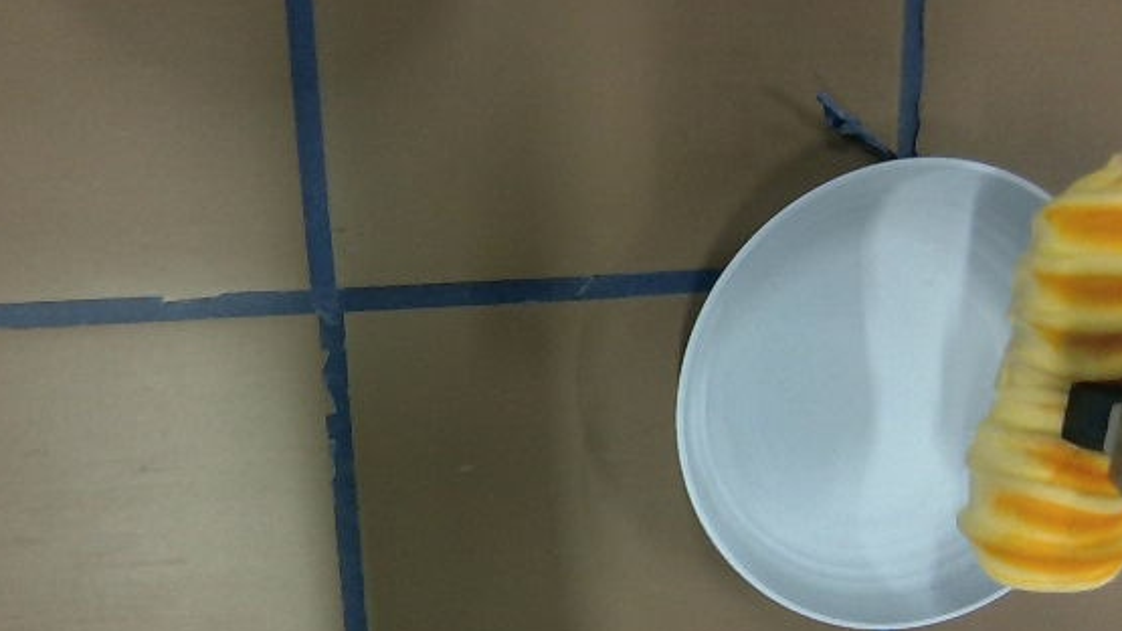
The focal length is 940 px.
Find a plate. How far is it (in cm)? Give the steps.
Position in the image: (846, 348)
Endpoints: (828, 621), (875, 166)
Span in the image = √((875 − 828)² + (621 − 166)²) = 457 px
Physical span ≈ 19.0 cm
Distance = focal length × physical span ÷ span in the image = 940 × 19.0 ÷ 457 = 39.1 cm
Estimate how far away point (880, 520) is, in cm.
42.1
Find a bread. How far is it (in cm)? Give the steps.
Position in the image: (1048, 520)
Endpoints: (1049, 205), (1049, 589)
Span in the image = 589 − 205 = 384 px
Physical span ≈ 12.7 cm
Distance = focal length × physical span ÷ span in the image = 940 × 12.7 ÷ 384 = 31.1 cm
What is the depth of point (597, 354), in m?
0.392
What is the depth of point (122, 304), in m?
0.364
